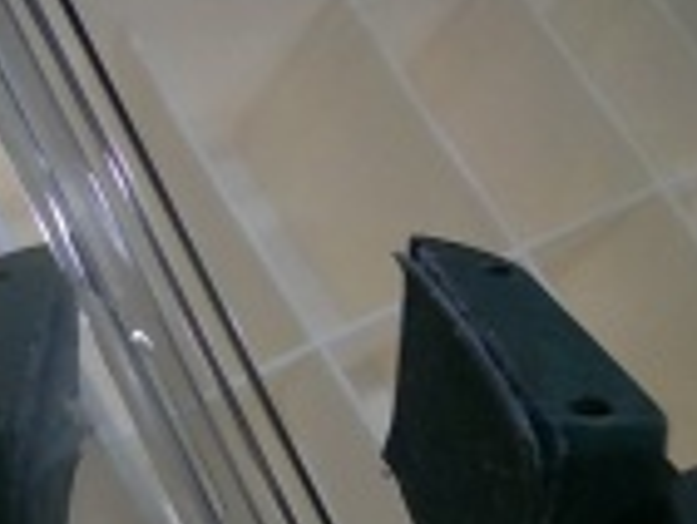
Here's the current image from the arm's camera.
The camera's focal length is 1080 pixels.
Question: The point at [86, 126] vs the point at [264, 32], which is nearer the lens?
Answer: the point at [86, 126]

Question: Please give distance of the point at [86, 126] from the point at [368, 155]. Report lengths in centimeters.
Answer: 13.4cm

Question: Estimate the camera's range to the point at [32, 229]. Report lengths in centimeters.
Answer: 9.4cm

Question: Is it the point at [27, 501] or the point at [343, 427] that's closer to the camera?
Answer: the point at [27, 501]

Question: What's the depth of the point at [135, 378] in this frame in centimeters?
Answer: 8.7cm

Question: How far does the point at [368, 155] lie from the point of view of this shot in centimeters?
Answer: 22.3cm

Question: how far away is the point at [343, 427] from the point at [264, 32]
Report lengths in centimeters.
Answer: 8.4cm

